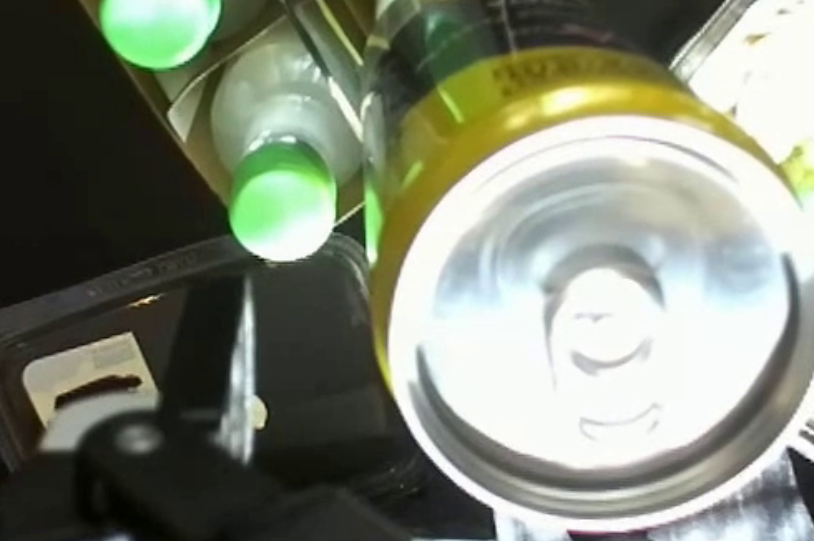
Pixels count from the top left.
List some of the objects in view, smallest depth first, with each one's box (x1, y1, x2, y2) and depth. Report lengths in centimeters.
- green shiny object: [229, 141, 339, 262], 28.9 cm
- bottle with green cap: [211, 25, 360, 261], 30.0 cm
- playing card: [22, 332, 158, 423], 49.5 cm

